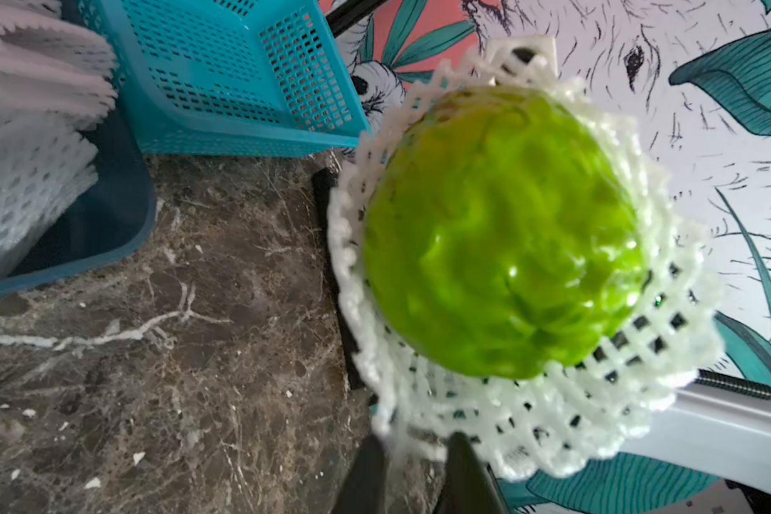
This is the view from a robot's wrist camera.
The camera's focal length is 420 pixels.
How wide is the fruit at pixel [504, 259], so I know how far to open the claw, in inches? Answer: About 2.4 in, judging by the image.
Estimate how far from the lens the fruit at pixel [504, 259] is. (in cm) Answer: That's 8.7 cm.
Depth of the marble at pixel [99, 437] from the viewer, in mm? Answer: Roughly 266 mm.
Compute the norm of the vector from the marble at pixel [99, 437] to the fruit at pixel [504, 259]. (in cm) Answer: ~30.6 cm
